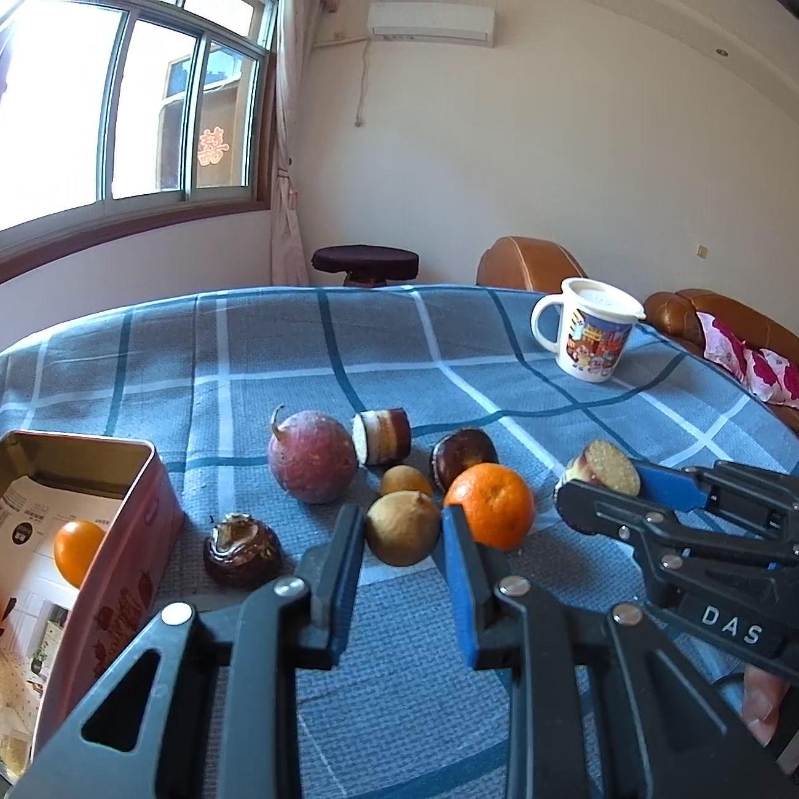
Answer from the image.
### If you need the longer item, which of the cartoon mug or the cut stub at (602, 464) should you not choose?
the cut stub

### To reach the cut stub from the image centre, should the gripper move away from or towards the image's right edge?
towards

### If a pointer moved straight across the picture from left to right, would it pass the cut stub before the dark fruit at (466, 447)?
no

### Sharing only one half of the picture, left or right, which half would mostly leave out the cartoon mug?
left

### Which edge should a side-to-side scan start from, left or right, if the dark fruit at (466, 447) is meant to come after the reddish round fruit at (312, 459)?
left

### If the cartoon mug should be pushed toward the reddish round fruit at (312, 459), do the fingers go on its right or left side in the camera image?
right

